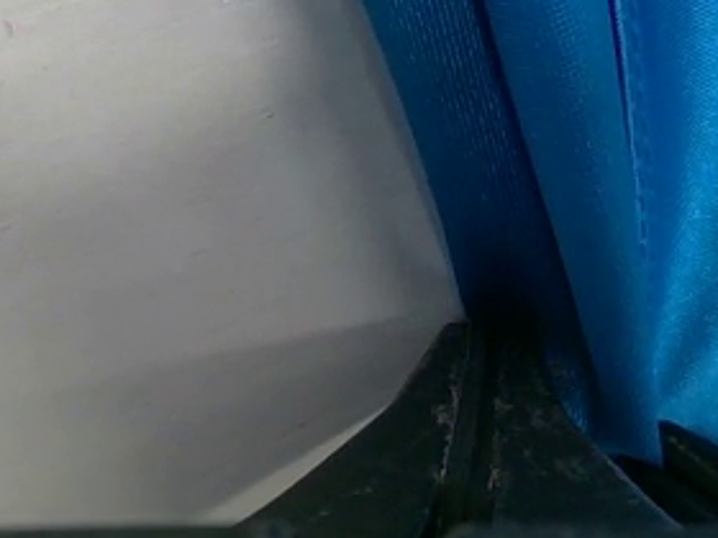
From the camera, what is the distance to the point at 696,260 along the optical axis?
14.1cm

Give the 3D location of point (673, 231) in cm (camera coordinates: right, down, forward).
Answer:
(4.4, -0.5, 13.6)

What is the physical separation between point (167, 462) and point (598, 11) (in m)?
0.079

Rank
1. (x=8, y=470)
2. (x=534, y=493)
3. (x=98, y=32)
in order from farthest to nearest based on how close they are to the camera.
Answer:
1. (x=8, y=470)
2. (x=98, y=32)
3. (x=534, y=493)

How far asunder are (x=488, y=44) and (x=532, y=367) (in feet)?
0.126

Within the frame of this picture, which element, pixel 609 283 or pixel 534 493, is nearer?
pixel 534 493

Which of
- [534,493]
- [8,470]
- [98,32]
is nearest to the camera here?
[534,493]

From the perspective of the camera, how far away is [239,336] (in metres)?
0.133

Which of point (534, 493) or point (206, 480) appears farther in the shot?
point (206, 480)

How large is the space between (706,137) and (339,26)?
5.2 cm

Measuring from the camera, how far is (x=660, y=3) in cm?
11.8

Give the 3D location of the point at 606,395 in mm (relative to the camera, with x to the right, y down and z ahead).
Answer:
(34, 18, 137)

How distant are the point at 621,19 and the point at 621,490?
59mm

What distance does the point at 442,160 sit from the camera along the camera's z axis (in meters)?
0.123

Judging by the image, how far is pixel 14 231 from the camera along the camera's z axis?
4.40 inches

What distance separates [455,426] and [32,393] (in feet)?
0.168

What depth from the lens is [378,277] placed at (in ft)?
0.455

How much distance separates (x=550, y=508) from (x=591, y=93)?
0.053 metres

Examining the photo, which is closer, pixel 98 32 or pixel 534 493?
pixel 534 493

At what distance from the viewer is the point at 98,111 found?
0.358ft

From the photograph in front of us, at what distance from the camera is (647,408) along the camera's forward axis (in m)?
0.137

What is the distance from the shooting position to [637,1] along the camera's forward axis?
0.384 feet

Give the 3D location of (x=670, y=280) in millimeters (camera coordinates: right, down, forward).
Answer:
(45, 2, 140)
